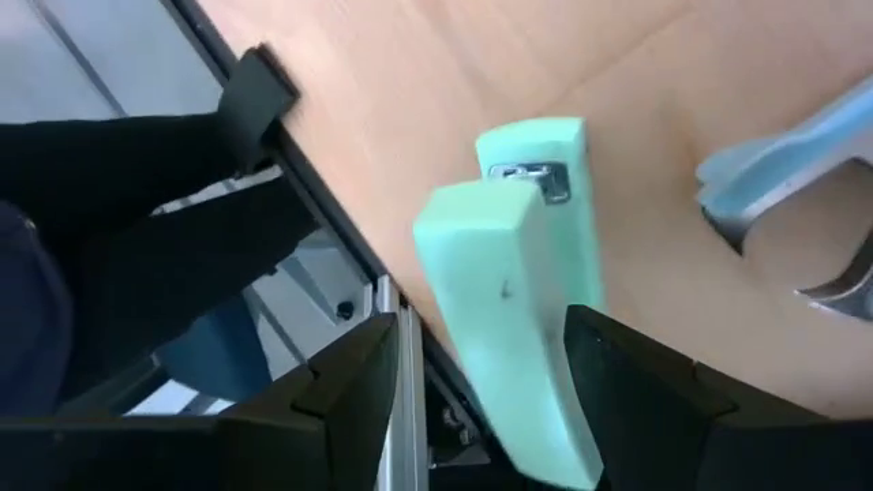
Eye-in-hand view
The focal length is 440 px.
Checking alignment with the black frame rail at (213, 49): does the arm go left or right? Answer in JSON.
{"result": "left"}
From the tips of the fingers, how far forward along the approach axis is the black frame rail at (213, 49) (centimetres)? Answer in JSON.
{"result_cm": 11.1}
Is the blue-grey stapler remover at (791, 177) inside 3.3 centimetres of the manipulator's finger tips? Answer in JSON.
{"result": false}
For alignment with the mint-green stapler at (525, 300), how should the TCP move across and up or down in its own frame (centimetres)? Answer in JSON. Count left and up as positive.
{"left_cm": -1.0, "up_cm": 0.8}
